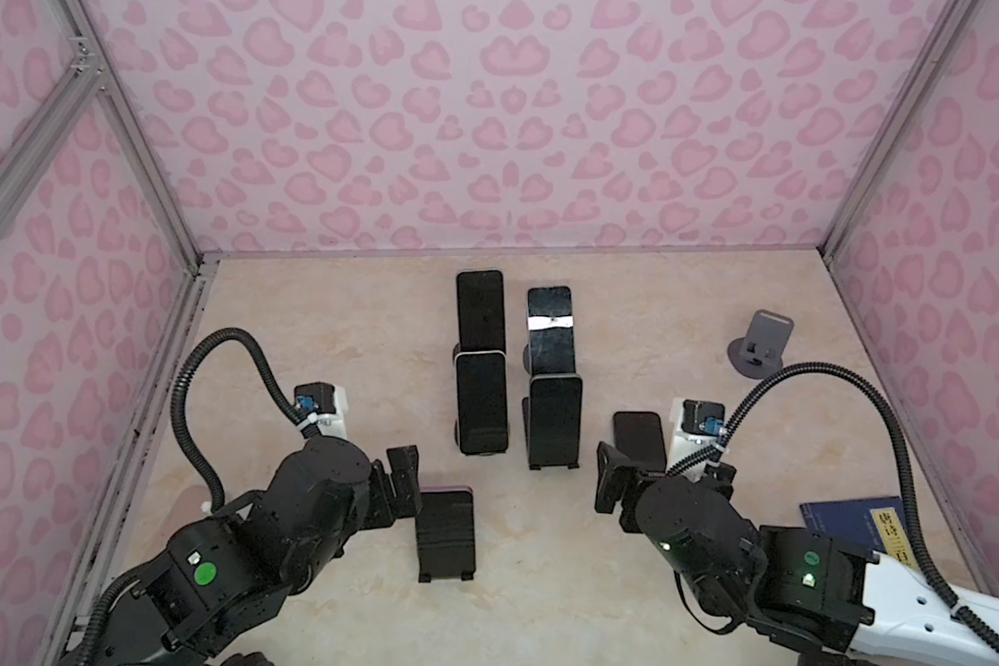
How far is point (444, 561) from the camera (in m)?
0.83
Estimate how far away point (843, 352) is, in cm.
112.1
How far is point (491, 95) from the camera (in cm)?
102.6
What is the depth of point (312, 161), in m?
1.11
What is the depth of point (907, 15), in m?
0.94
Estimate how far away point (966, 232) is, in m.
0.95
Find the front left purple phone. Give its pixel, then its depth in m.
(443, 525), 0.804 m
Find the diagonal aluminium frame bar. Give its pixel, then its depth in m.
(78, 81), 0.892 m
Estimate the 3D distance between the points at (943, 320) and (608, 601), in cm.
65.7
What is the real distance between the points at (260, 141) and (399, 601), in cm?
72.4
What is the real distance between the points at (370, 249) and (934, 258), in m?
0.93
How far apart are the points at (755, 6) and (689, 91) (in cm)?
14.2
